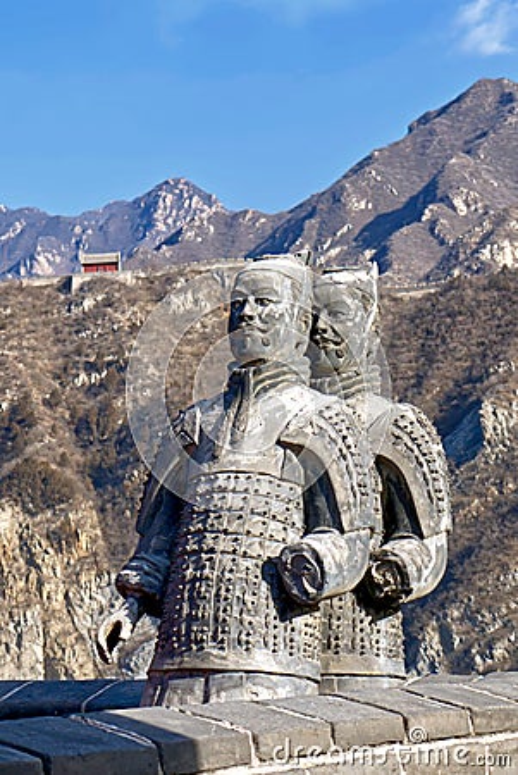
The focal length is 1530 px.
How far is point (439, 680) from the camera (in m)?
6.414
